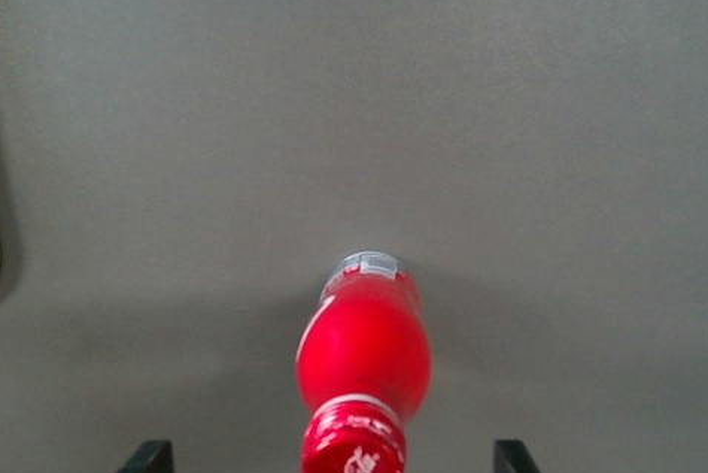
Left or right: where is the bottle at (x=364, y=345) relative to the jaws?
right
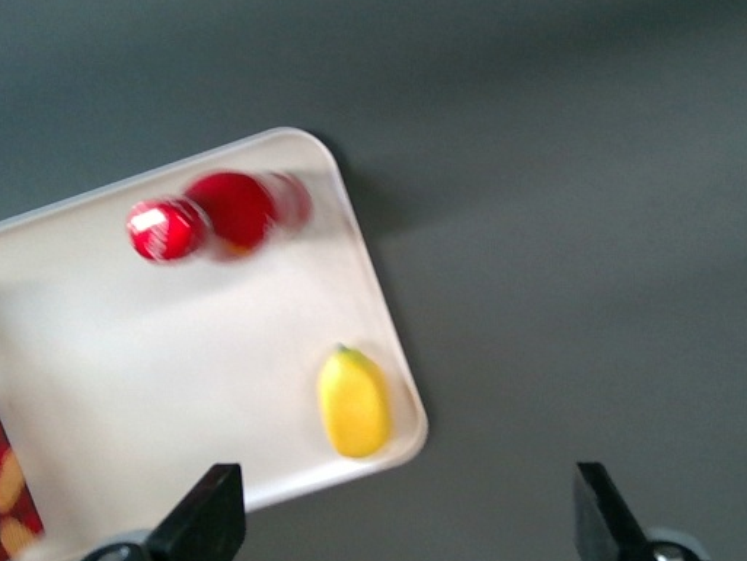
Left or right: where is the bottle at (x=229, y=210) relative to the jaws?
left
